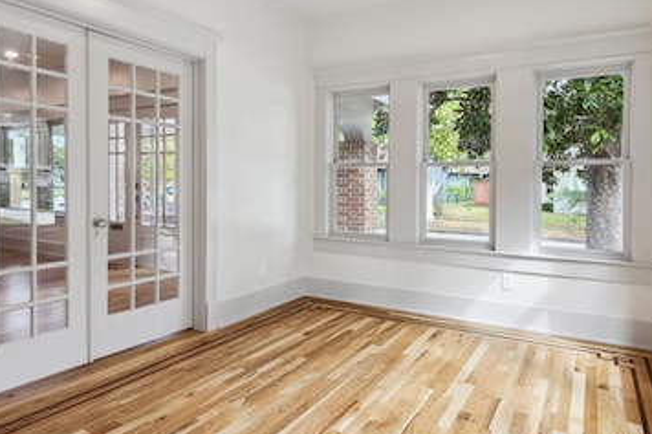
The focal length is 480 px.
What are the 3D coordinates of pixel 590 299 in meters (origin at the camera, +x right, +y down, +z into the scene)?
(2.03, 0.62, 3.78)

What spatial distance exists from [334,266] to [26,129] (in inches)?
120

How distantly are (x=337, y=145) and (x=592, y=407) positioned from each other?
10.6 feet

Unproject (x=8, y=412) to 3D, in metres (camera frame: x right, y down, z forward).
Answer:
(-1.64, 1.00, 2.48)

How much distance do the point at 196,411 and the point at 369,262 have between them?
2504mm

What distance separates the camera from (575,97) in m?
3.89

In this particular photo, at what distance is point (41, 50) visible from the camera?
2.75 meters

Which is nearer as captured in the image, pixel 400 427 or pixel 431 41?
pixel 400 427

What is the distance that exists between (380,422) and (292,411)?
0.46 metres

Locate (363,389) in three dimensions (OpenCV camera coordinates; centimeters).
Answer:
(22, 100, 288)

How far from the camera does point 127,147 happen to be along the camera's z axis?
10.8 ft

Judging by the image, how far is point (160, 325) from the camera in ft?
11.9

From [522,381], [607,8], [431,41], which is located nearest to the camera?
[522,381]

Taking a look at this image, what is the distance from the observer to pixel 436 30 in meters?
4.24

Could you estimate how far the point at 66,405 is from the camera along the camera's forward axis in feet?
8.47

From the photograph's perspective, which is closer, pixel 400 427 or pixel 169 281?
pixel 400 427

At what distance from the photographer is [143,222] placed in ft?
11.4

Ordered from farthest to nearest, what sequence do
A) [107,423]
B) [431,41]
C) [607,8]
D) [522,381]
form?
[431,41] > [607,8] > [522,381] > [107,423]

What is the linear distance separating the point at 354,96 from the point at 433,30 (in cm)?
102

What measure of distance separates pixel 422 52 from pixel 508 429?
3.17 metres

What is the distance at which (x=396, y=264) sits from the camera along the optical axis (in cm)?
459

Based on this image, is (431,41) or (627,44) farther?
(431,41)

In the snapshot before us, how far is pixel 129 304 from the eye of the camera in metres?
3.39
